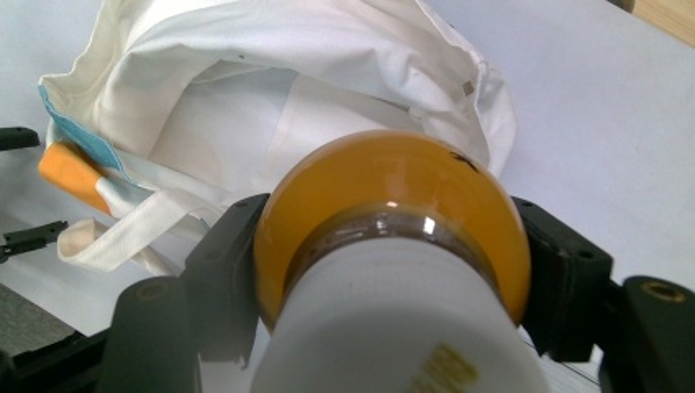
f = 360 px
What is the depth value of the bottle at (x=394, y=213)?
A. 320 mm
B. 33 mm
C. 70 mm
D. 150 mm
C

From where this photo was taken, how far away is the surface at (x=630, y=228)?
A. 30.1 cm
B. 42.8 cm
A

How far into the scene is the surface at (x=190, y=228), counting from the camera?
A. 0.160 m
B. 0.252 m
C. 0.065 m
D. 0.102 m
B

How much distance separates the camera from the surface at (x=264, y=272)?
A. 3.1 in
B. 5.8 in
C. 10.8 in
A

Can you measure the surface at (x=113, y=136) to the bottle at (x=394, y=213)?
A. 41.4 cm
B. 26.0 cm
B

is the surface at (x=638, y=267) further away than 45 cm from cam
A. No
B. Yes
A

